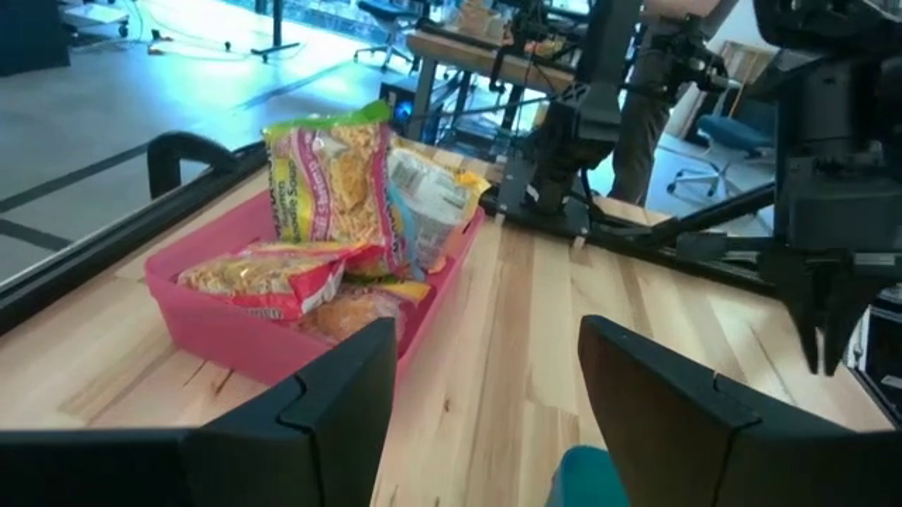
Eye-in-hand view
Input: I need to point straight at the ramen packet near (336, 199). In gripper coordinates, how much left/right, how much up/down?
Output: To center the ramen packet near (336, 199) on the tool axis, the gripper moves 10.2 centimeters to the left and 2.3 centimeters down.
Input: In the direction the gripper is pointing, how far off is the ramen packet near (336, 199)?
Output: To be level with the ramen packet near (336, 199), the gripper must still advance 25.1 centimeters.
